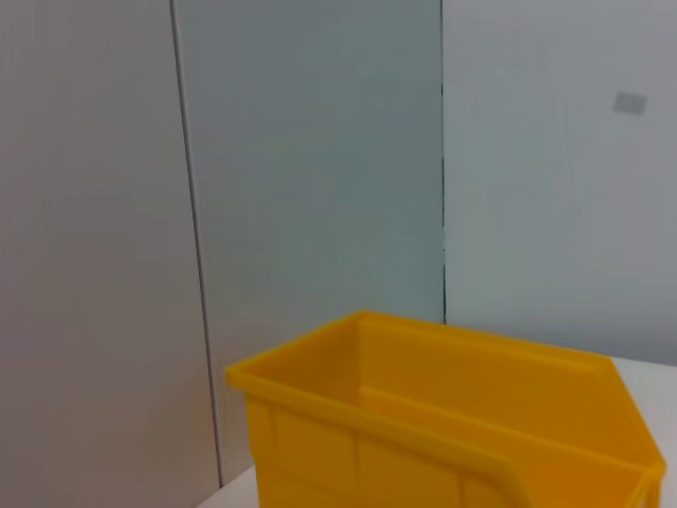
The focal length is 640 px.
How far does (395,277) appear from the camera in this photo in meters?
0.70

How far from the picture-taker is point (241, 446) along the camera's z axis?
1.642ft

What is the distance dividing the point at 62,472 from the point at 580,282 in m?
0.58

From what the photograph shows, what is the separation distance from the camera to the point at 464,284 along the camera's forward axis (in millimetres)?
802

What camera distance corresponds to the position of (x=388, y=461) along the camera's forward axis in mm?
329

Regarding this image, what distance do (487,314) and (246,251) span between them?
0.41 meters

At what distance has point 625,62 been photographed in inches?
26.62

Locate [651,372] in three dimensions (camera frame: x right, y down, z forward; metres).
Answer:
(0.316, 0.114, 0.644)

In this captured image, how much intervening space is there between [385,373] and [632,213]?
393mm

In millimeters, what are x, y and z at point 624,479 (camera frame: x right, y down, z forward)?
(171, 130, 379)

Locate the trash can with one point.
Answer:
(423, 424)

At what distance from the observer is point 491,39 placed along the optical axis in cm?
72.4

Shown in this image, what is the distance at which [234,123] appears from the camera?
1.524ft

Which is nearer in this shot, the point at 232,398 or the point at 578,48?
the point at 232,398

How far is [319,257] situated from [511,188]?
29.7cm

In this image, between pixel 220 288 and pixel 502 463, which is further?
pixel 220 288

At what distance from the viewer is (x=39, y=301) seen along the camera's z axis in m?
0.35

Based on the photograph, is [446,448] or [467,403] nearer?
[446,448]
